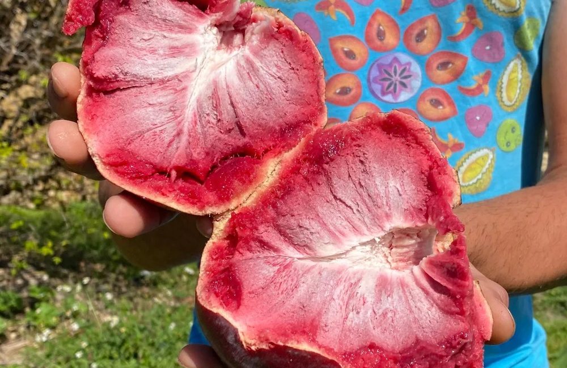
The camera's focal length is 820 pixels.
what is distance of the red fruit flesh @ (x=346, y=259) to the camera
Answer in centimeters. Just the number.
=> 46.7
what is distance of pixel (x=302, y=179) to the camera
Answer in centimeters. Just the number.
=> 47.7
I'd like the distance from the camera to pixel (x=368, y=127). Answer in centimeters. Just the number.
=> 47.5
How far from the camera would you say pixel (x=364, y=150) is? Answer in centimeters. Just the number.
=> 47.1
